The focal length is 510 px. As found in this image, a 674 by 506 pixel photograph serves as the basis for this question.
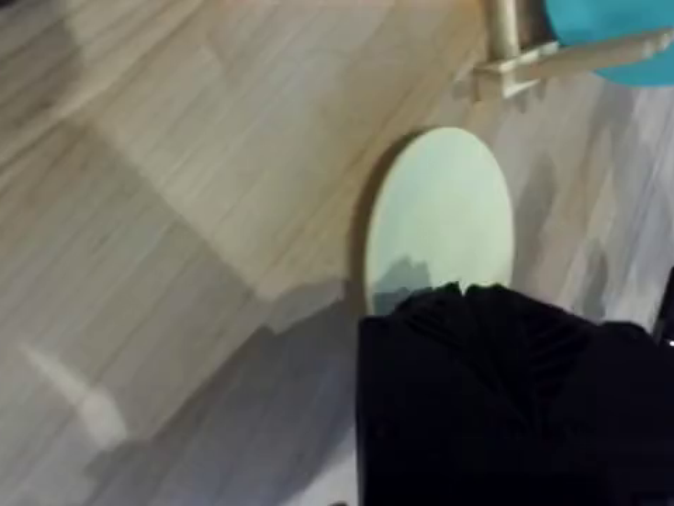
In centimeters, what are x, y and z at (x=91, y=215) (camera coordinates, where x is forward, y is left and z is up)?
(12.6, 6.0, 0.9)

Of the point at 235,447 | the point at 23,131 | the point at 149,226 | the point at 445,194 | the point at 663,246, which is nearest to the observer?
the point at 23,131

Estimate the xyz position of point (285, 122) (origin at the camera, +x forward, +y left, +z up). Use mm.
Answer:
(167, 17, 42)

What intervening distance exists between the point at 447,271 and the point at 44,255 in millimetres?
167

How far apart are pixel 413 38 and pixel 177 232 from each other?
0.426 ft

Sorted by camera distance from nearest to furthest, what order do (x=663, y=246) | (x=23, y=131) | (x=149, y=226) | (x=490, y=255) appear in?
(x=23, y=131), (x=149, y=226), (x=490, y=255), (x=663, y=246)

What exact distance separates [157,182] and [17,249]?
0.037m

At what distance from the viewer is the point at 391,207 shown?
20.0 cm

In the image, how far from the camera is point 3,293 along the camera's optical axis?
0.114 m

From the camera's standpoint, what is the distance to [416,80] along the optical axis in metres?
0.213

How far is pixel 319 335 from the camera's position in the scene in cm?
18.4

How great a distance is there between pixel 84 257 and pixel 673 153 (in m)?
0.594

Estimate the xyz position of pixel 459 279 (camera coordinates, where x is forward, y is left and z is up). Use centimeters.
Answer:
(24.4, -5.9, -1.2)

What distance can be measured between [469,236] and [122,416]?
0.568 feet

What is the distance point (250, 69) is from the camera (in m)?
0.155

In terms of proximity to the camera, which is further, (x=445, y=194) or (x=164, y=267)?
(x=445, y=194)

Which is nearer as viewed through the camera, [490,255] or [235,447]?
[235,447]

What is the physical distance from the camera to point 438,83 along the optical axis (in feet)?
0.737

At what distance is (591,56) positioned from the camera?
0.747ft

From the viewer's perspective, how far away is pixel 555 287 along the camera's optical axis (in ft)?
1.110

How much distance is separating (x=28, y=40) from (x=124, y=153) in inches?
1.21

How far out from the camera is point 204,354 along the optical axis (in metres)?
0.151

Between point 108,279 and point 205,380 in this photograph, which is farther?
point 205,380
